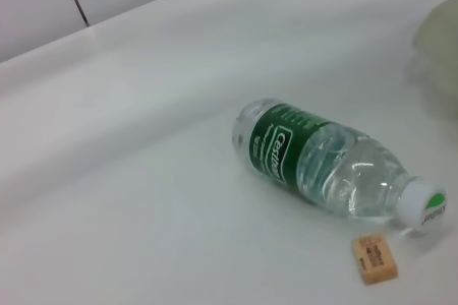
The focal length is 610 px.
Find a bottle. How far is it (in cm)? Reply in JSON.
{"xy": [324, 160], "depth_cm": 42.7}
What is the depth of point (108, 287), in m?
0.450
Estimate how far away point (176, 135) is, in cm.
59.0
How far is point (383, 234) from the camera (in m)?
0.427
